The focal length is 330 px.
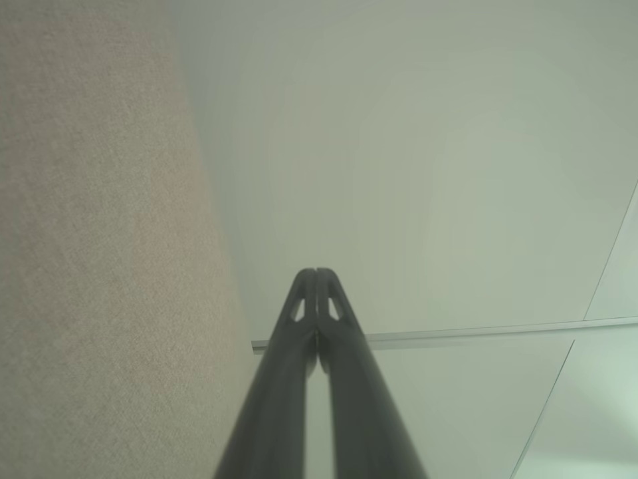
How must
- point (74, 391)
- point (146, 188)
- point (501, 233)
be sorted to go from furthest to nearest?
point (501, 233) > point (146, 188) > point (74, 391)

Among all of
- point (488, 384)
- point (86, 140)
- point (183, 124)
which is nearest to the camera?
point (86, 140)

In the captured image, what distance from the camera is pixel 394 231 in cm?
81.2

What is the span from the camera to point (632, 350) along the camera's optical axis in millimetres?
1004

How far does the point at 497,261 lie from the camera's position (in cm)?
85.8

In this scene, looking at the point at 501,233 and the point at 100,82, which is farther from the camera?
the point at 501,233

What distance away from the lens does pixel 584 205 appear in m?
0.78

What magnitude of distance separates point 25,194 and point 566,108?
2.916 ft

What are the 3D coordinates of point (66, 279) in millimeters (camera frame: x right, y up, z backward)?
(-130, -20, -166)

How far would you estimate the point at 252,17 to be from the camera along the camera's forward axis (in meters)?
0.60

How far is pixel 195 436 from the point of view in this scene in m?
0.29

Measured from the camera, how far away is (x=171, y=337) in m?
0.26

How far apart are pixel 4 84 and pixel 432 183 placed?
0.74 metres

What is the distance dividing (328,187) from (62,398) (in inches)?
25.49

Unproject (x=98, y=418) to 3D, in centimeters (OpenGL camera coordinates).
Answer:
(-12.5, -10.1, -17.7)

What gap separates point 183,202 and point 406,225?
0.60 meters

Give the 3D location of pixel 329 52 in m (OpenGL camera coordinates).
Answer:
(0.020, 0.355, -0.633)

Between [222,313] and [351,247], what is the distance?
47.6cm

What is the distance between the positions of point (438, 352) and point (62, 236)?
1037 mm

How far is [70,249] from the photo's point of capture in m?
0.17

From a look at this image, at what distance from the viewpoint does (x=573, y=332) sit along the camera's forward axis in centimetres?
96.7

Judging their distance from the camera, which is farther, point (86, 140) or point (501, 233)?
point (501, 233)

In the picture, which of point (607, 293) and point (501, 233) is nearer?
point (501, 233)
